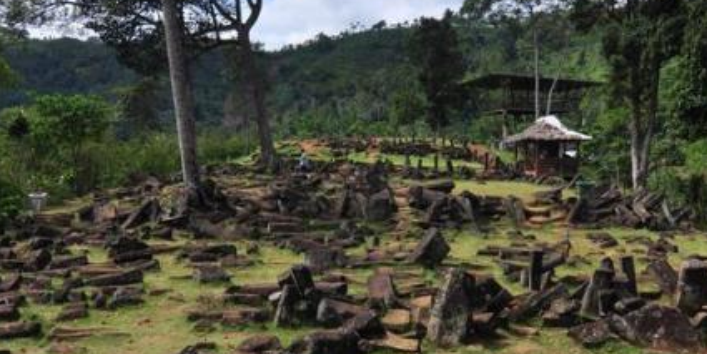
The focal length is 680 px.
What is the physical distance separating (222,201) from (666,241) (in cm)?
922

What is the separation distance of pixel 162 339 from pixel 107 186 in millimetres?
16174

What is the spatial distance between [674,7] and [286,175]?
12.4 meters

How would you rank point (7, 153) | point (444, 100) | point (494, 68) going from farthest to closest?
point (494, 68) > point (444, 100) > point (7, 153)

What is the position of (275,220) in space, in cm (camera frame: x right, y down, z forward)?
(-154, 87, 1339)

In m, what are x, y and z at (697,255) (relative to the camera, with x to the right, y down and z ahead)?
(5.50, 1.25, 10.68)

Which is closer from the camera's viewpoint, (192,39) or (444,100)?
(192,39)

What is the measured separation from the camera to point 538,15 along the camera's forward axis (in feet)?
142

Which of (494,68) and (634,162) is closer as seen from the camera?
(634,162)

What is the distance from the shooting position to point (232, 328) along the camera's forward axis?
668 centimetres

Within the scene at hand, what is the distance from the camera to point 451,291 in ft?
19.7

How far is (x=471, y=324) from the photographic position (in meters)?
6.00

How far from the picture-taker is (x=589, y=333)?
5909 mm

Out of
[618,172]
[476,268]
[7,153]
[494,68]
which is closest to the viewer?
[476,268]

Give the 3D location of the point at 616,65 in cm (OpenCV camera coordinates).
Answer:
(885, -372, 2295)

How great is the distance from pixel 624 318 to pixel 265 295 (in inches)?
150

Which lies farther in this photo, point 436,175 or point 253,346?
point 436,175

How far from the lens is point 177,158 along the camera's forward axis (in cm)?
2548

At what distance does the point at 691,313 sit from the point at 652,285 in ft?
4.81

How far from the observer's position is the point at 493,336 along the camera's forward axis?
19.9 ft

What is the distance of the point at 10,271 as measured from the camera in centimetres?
983

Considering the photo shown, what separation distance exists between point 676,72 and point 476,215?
670 cm

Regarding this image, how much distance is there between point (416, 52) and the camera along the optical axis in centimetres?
3979
